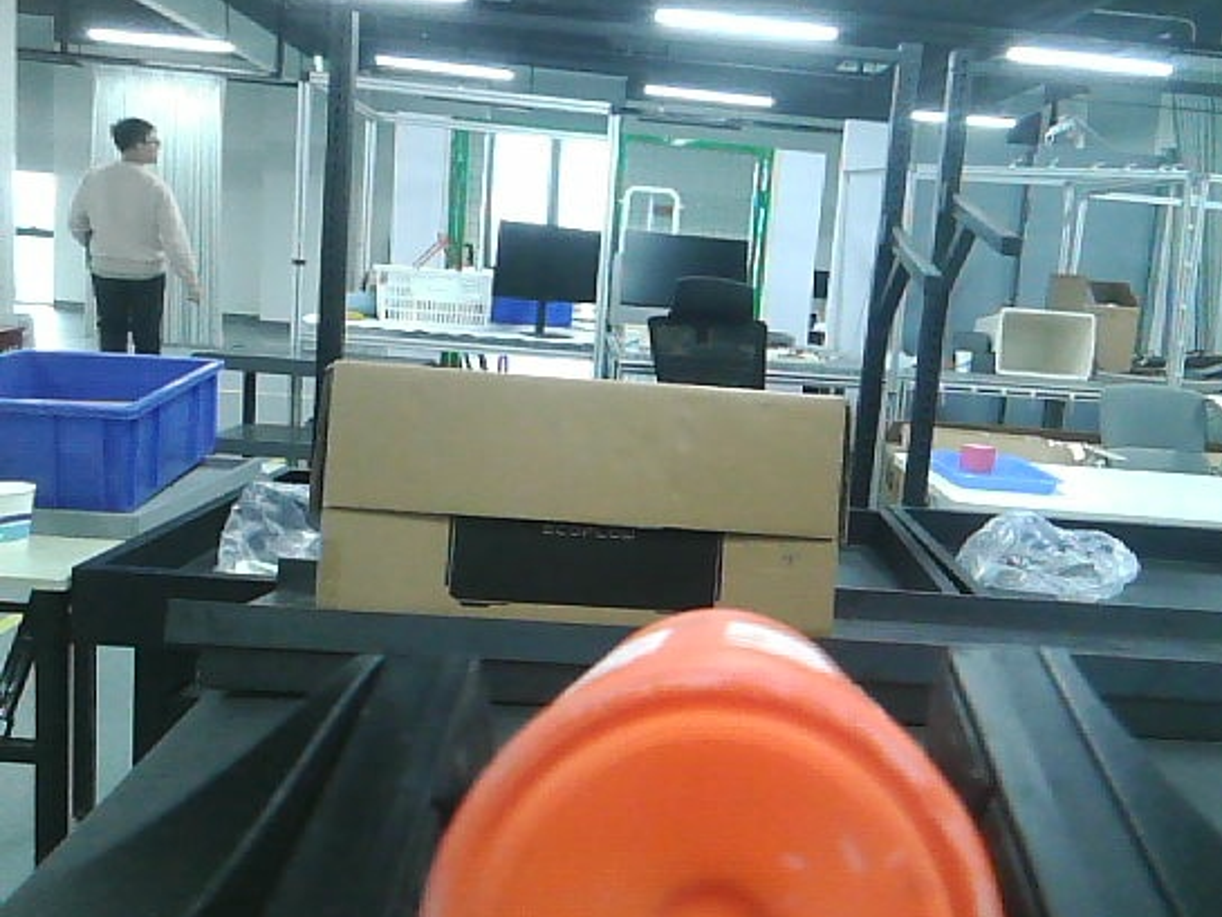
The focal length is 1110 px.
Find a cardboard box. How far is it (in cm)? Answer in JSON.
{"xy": [489, 496], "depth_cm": 96.5}
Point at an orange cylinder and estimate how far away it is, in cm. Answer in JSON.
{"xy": [709, 826], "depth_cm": 8.0}
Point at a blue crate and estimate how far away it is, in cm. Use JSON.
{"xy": [102, 429], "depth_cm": 146.6}
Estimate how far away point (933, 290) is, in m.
1.720
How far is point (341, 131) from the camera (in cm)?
187.8
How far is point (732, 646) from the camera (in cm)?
9.3
